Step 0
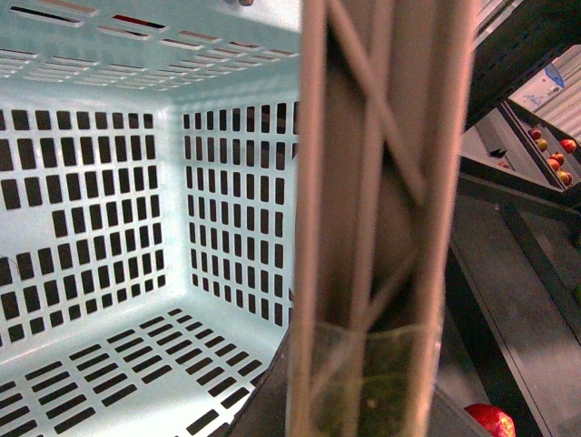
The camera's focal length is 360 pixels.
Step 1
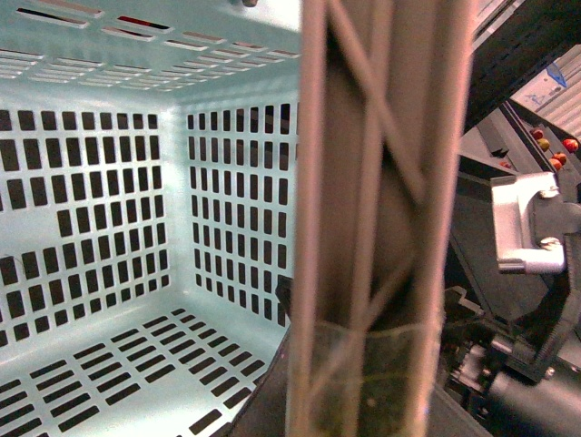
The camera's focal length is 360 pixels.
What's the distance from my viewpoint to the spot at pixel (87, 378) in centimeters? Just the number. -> 26.4
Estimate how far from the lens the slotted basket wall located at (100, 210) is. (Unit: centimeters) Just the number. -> 29.7
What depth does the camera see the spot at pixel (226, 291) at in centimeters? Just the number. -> 34.5
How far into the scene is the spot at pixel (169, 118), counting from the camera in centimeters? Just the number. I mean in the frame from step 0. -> 31.7
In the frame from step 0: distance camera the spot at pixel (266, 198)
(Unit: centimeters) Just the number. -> 28.3
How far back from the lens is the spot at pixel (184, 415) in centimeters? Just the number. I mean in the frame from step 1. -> 24.9
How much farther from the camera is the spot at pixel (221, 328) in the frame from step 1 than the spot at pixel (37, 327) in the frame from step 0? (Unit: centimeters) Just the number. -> 5.8
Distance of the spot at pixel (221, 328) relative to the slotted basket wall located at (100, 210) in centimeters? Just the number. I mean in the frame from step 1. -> 14.6
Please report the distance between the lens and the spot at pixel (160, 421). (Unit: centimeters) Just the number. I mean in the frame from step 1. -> 24.3
